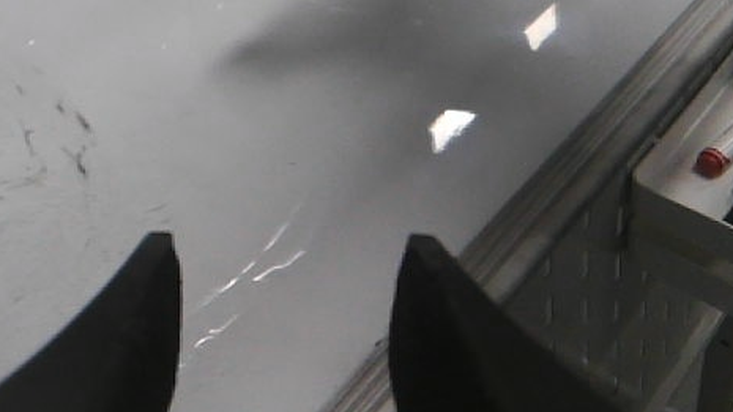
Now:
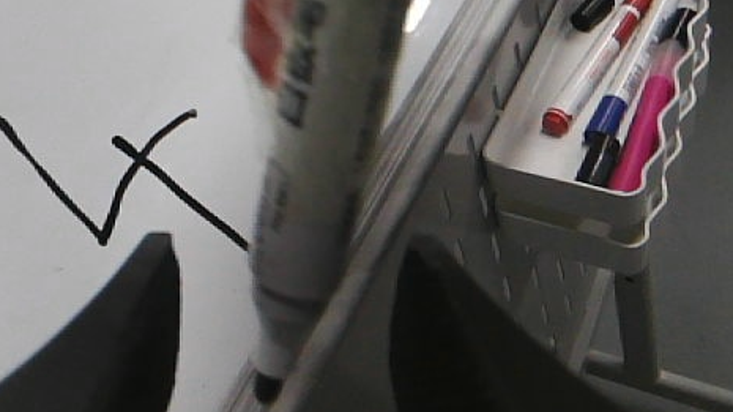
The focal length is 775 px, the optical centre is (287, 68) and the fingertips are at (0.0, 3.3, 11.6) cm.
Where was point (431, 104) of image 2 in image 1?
[629, 108]
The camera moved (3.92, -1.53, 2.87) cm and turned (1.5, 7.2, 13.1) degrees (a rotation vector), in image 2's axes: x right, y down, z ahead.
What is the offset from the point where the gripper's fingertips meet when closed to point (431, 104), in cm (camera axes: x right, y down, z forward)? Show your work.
Match in image 1: (629, 108)
Lens distortion: small
Without the rotation = (629, 108) rotated by (-1.5, -7.2, -13.1) degrees = (521, 62)
Shift in x = 521 - 431 = 90 px
Pixels from centre = 521 - 287 = 234 px
Depth = (focal length · move right - pixels from centre · move ahead) / shift = (775 · 3.92 - 234 · 2.87) / 90 = (3038 - 671.58) / 90 = 2366.42 / 90 = 26.3 cm
Right of the camera = (x - centre x) · depth / focal length = (431 - 287) · 26.3 / 775 = 4.9 cm
Down from the camera = (y - centre y) · depth / focal length = (104 - 68) · 26.3 / 775 = 1.2 cm
Offset = (right, down, depth) - fingertips = (4.9, 1.2, 26.3) - (0.0, 3.3, 11.6) = (4.9, -2.1, 14.7) cm
If I closed now, would that point be between the fingertips? no
